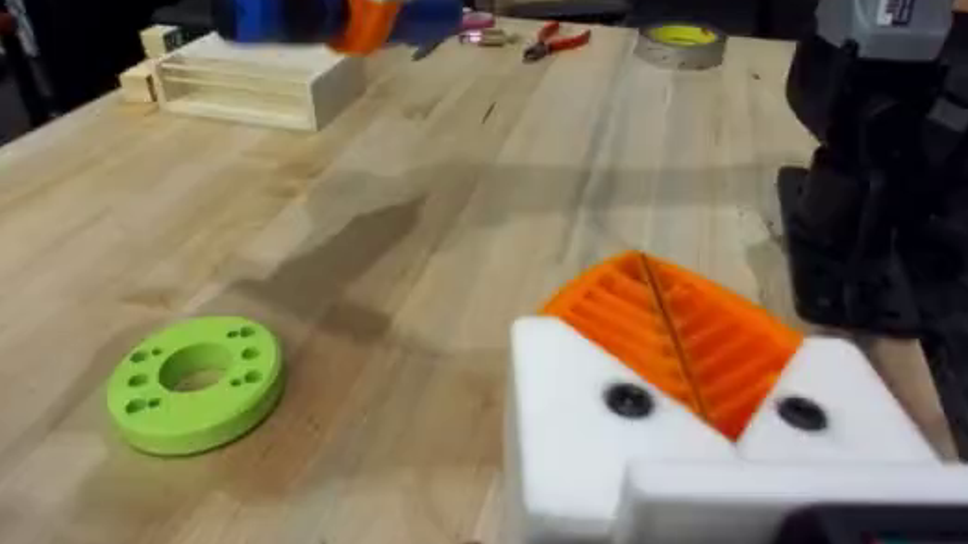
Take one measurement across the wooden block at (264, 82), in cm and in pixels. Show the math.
Real span ≈ 21.0 cm
Opposite edges: (155, 70), (361, 94)
Apparent span = √((361 − 155)² + (94 − 70)²) = 207 px
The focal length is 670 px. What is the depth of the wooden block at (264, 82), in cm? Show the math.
Depth = focal length × real span / apparent span = 670 × 21.0 / 207 = 68.0 cm
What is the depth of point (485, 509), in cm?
31.3
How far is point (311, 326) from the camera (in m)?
0.42
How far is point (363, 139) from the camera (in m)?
0.64
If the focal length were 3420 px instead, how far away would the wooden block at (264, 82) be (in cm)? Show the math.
Depth = focal length × real span / apparent span = 3420 × 21.0 / 207 = 347.0 cm
